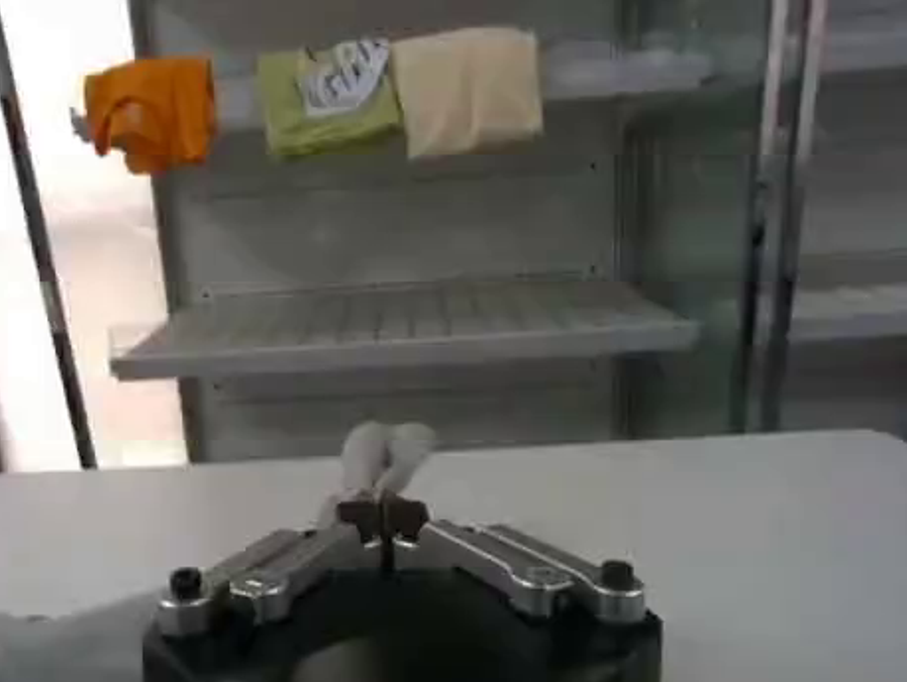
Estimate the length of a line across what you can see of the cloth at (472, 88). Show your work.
Physical span: about 18.6 cm
Edge pixels: (401, 101), (537, 78)
Span in pixels = sqrt((537 - 401)^2 + (101 - 78)^2) = 138 px
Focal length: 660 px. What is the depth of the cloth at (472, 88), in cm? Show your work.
Depth = focal length * physical span / span in pixels = 660 * 18.6 / 138 = 89.0 cm
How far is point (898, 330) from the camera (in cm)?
96.5
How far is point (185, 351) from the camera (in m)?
1.05
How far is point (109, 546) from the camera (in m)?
0.40
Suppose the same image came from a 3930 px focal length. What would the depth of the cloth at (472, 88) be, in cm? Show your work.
Depth = focal length * physical span / span in pixels = 3930 * 18.6 / 138 = 529.7 cm
